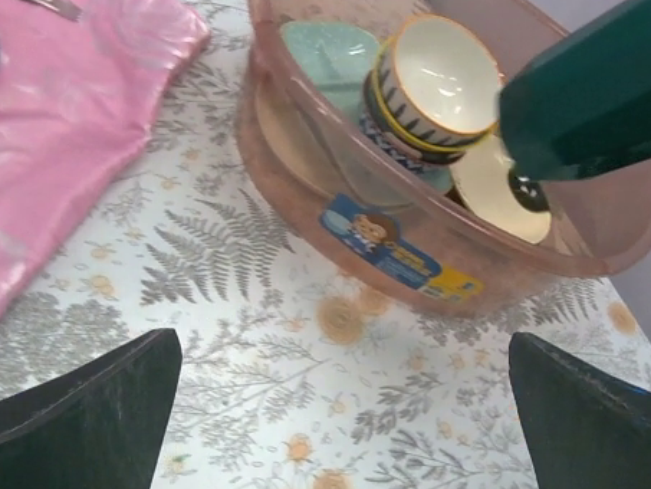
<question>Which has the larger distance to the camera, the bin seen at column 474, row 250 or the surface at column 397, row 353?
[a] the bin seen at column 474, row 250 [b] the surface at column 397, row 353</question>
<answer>[b] the surface at column 397, row 353</answer>
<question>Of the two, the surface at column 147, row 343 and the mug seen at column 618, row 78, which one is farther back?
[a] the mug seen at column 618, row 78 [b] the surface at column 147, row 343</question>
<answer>[a] the mug seen at column 618, row 78</answer>
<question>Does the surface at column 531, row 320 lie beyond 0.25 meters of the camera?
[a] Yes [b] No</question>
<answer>[a] Yes</answer>
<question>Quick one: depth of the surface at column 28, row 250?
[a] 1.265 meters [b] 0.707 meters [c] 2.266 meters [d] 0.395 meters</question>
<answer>[d] 0.395 meters</answer>
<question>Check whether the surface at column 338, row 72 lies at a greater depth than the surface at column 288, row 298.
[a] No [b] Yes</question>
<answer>[b] Yes</answer>
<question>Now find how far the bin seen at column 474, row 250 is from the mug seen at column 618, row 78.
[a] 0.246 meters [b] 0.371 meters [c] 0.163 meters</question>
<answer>[c] 0.163 meters</answer>
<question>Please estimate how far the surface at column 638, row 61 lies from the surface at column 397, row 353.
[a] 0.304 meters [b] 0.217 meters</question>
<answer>[a] 0.304 meters</answer>
